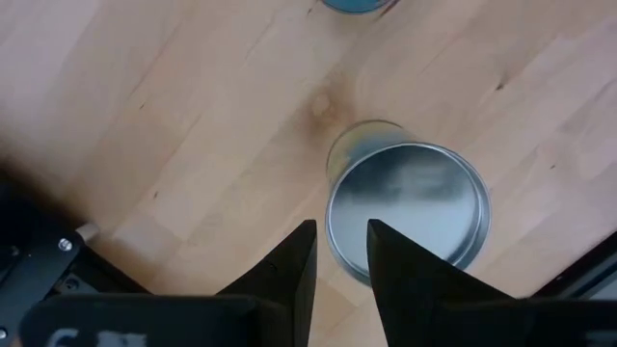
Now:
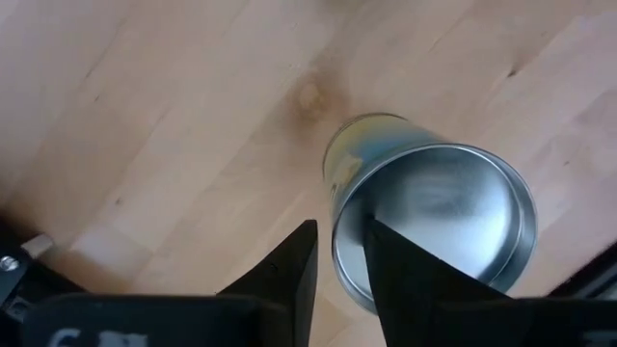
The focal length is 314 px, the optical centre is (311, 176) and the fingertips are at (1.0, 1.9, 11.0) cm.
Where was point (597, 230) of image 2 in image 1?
[585, 228]
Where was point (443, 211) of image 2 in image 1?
[420, 200]
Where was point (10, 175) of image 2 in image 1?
[67, 173]
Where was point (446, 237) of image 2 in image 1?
[424, 223]
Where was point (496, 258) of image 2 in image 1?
[462, 242]
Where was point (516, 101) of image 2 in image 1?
[504, 111]
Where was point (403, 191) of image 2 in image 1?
[385, 184]
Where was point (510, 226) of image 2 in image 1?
[473, 216]
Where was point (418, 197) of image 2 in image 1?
[398, 188]
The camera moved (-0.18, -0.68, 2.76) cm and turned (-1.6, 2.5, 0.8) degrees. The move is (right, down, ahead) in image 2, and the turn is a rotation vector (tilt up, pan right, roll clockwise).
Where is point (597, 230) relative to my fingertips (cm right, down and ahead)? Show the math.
In image 1: (585, 228)
Lens distortion: small
Without the rotation = (585, 228) rotated by (1.6, -2.5, -0.8) degrees = (561, 214)
Shift in x = 561 - 597 = -36 px
Pixels from centre = 561 - 311 = 250 px
Depth = (focal length · move right - pixels from centre · move ahead) / shift = (314 · (-0.18) - 250 · 2.76) / (-36) = (-56.52 - 690) / (-36) = -746.52 / (-36) = 20.7 cm
Right of the camera ≈ 19.1 cm
Down from the camera ≈ 3.6 cm
Offset = (right, down, depth) - fingertips = (19.1, 3.6, 20.7) - (1.0, 1.9, 11.0) = (18.1, 1.7, 9.7) cm
Between the fingers? no
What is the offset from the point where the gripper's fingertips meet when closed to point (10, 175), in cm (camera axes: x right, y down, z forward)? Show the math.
In image 1: (67, 173)
Lens distortion: small
Without the rotation = (67, 173) rotated by (1.6, -2.5, -0.8) degrees = (44, 168)
Shift in x = 44 - 10 = 34 px
Pixels from centre = 44 - 311 = -267 px
Depth = (focal length · move right - pixels from centre · move ahead) / shift = (314 · (-0.18) - (-267) · 2.76) / 34 = (-56.52 - (-736.92)) / 34 = 680.4 / 34 = 20.0 cm
Right of the camera ≈ -19.5 cm
Down from the camera ≈ -0.1 cm
Offset = (right, down, depth) - fingertips = (-19.5, -0.1, 20.0) - (1.0, 1.9, 11.0) = (-20.5, -2.0, 9.0) cm
Between the fingers? no
